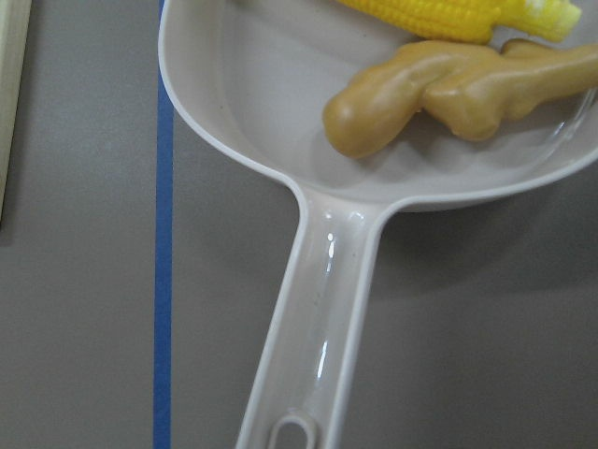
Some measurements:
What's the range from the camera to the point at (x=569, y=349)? I'd estimate 19.8 cm.
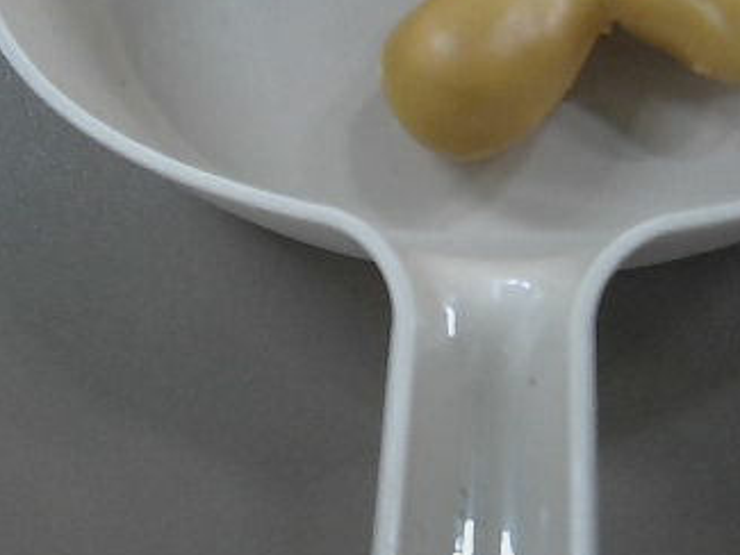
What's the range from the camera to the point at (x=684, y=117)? I'd estimate 22.9 cm.
